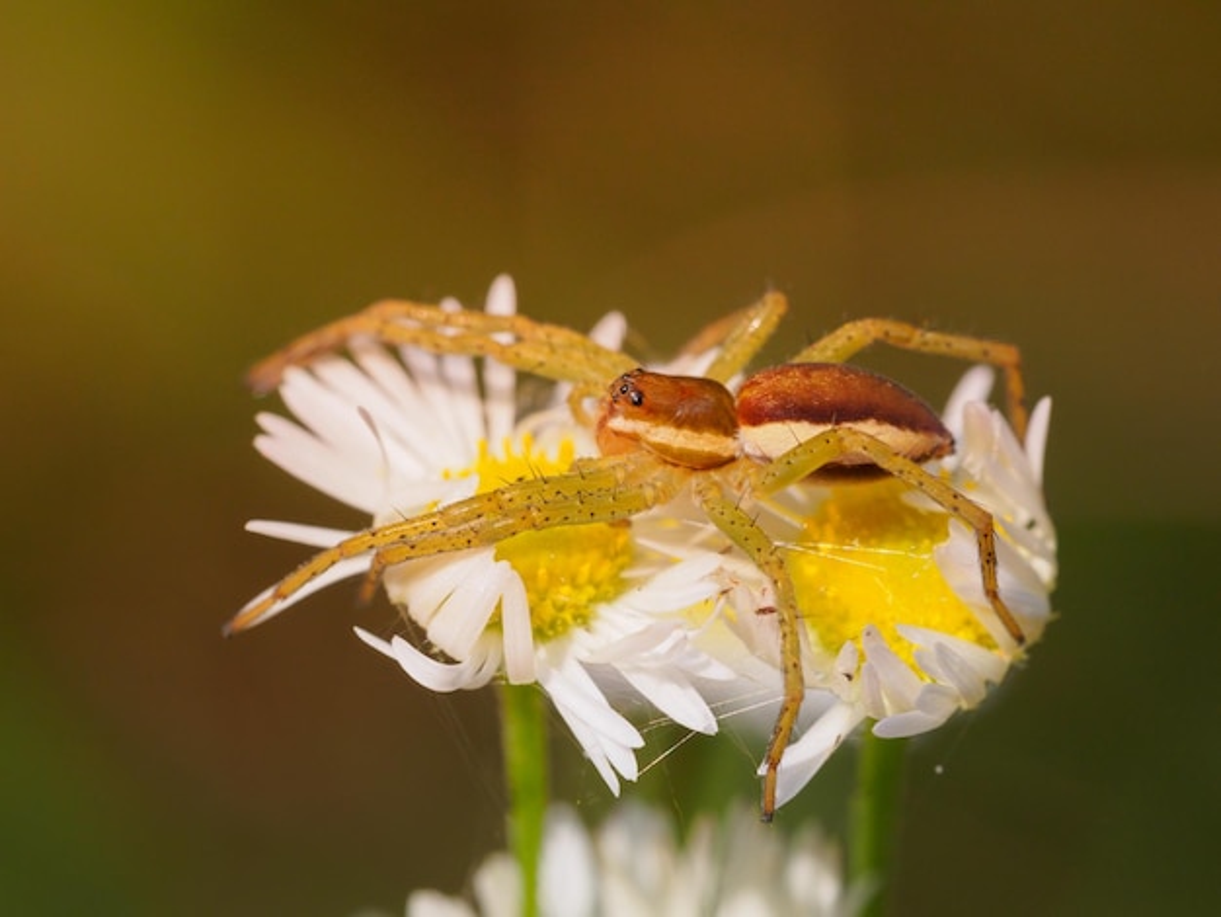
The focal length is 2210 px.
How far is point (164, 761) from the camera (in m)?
0.09
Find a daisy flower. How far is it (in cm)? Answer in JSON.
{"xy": [517, 578], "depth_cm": 6.3}
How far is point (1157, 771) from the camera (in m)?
0.08
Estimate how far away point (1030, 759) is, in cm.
8.2
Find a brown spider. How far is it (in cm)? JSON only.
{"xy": [675, 445], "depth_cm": 7.2}
